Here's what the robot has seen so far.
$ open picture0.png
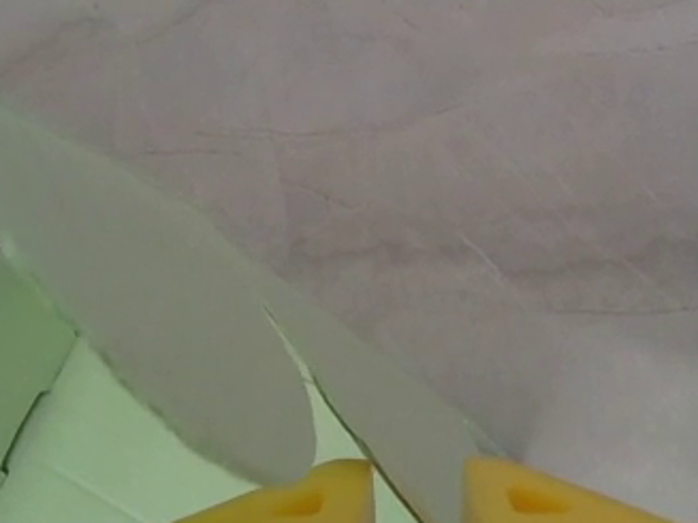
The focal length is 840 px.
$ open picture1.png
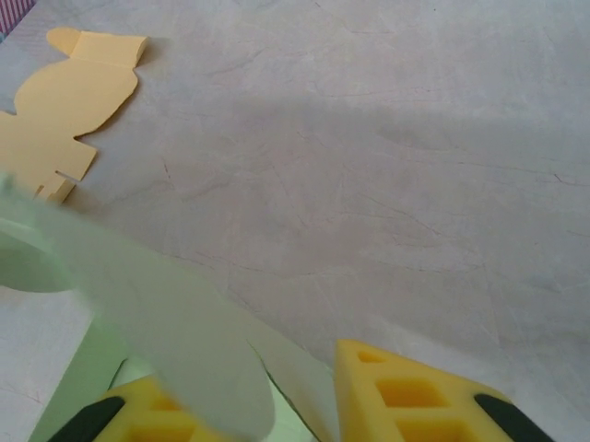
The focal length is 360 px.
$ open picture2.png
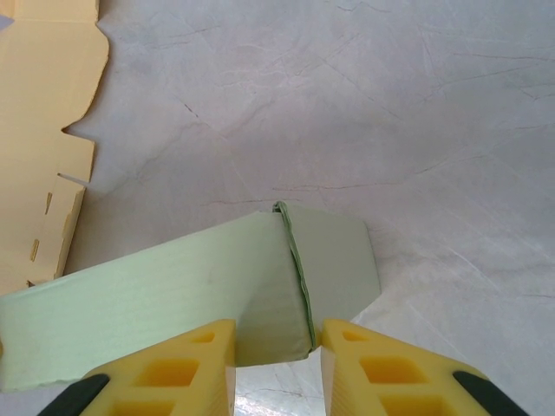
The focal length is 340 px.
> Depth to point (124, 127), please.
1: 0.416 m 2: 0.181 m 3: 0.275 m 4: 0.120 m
3: 0.275 m
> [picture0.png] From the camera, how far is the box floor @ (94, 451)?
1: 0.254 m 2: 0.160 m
1: 0.254 m
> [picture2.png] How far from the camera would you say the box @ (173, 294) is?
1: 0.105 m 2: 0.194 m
1: 0.105 m
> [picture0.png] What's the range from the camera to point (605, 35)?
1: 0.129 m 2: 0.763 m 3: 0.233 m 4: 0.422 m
3: 0.233 m
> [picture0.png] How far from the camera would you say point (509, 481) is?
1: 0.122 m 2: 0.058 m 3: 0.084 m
3: 0.084 m
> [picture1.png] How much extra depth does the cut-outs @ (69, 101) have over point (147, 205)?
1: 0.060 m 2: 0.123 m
2: 0.123 m
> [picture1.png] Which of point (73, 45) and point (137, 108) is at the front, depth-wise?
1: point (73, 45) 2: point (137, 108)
2: point (137, 108)
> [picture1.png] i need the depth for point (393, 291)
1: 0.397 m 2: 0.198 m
2: 0.198 m
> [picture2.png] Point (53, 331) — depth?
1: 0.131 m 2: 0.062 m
1: 0.131 m
